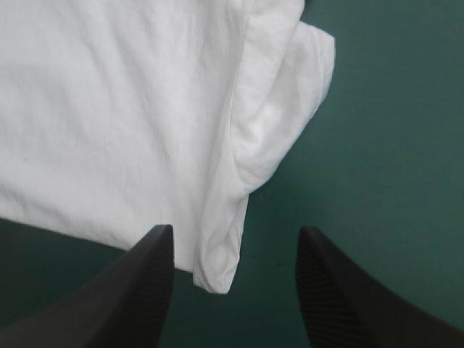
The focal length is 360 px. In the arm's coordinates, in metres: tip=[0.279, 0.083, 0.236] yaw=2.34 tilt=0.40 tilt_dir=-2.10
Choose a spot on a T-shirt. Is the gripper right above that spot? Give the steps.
T-shirt: at (225, 247)
Spot straight below the gripper: (254, 204)
Error right in the picture ~ -0.019 m
Error up in the picture ~ -0.029 m
Picture right, in the arm's axes = (cos(yaw), sin(yaw)) = (cos(2.34), sin(2.34)) = (-0.696, 0.718)
Picture up, in the arm's axes = (-sin(yaw), cos(yaw)) = (-0.718, -0.696)
Move = error right * picture right + error up * picture up = -0.019 * (-0.696, 0.718) + (-0.029) * (-0.718, -0.696) = (0.034, 0.007) m
Goal = tip + move = (0.279, 0.083) + (0.034, 0.007) = (0.313, 0.090) m
Distance to move = sqrt(0.034**2 + 0.007**2) = 0.035 m
Lined up (within 0.02 m)? 0.035 >= 0.02, so no
